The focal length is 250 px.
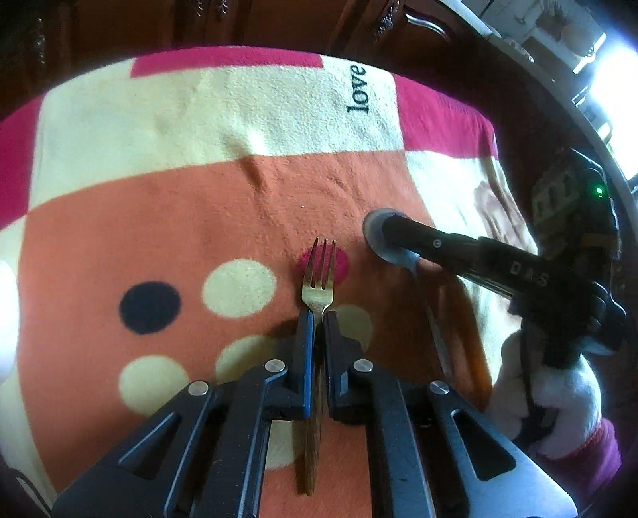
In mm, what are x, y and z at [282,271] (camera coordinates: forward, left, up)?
(137, 18, -6)

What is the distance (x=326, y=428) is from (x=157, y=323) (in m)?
0.103

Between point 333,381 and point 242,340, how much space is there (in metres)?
0.060

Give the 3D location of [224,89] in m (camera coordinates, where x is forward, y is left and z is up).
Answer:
(0.142, 0.068, 0.128)

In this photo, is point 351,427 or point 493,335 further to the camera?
point 493,335

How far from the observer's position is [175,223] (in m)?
0.126

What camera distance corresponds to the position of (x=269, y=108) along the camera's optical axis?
6.33 inches

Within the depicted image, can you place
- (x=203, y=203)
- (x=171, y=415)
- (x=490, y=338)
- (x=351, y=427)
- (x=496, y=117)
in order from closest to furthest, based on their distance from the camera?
(x=171, y=415) < (x=351, y=427) < (x=203, y=203) < (x=490, y=338) < (x=496, y=117)

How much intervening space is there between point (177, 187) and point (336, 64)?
174mm

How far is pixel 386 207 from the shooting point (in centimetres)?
18.4

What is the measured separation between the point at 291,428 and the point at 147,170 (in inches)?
7.06

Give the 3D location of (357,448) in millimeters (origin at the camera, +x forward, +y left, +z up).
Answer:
(107, -24, -105)

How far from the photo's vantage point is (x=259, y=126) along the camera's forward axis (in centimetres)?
16.2

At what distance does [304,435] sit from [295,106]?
22.3 cm

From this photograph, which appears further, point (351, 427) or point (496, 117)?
point (496, 117)

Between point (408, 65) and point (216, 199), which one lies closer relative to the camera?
point (216, 199)

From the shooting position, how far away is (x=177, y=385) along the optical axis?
0.311 feet

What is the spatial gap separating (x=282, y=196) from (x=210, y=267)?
66mm

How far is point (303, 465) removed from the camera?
9.6cm

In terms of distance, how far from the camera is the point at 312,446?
99mm

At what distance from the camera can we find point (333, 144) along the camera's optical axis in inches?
7.35

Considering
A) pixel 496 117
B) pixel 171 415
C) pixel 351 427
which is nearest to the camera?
pixel 171 415

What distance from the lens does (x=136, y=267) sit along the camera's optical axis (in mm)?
109
